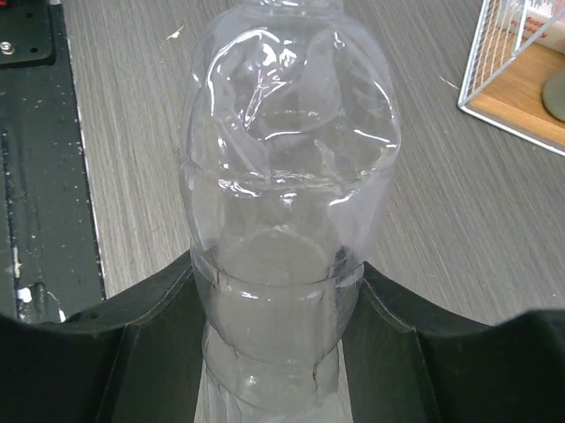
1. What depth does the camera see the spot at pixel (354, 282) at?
4.3 inches
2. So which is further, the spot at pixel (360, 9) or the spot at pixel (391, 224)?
the spot at pixel (360, 9)
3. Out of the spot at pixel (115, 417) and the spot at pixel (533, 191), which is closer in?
the spot at pixel (115, 417)
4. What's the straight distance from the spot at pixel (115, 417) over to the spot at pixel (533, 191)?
16.4 inches
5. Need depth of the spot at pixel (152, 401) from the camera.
3.1 inches
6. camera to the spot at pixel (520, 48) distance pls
12.1 inches
